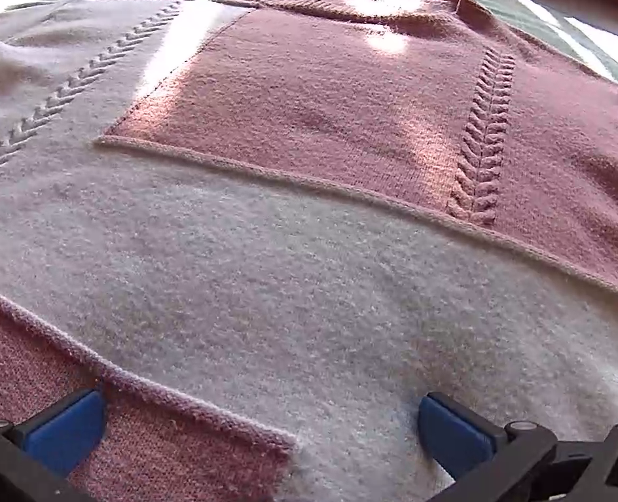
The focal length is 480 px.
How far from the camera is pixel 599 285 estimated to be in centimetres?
17.6

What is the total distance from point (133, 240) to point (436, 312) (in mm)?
117

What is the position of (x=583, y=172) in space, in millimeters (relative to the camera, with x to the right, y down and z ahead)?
(147, -43, 229)

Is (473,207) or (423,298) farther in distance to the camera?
(473,207)

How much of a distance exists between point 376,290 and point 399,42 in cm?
20.9

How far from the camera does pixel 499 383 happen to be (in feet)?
0.50

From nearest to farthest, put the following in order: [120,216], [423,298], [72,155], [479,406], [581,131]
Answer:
[479,406], [423,298], [120,216], [72,155], [581,131]

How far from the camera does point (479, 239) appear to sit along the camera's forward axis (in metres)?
0.19

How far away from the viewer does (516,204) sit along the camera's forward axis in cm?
20.5

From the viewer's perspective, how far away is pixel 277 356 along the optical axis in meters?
0.15

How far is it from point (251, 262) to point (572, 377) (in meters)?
0.12

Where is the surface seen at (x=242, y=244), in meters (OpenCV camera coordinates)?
(-0.025, -0.003, 0.182)

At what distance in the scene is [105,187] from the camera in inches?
7.99

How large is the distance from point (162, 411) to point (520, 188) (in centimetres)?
18.0

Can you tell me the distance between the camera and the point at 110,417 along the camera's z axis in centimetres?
13.5

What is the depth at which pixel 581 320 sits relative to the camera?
0.17 meters

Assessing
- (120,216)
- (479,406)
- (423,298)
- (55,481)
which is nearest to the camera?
(55,481)

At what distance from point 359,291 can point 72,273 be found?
4.21 inches

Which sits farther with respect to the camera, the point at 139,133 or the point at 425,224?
the point at 139,133

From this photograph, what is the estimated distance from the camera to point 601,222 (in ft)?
0.67

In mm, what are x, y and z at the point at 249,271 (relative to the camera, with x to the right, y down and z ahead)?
(-21, 7, 173)

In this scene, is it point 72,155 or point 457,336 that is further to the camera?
point 72,155

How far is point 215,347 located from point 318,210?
0.07m
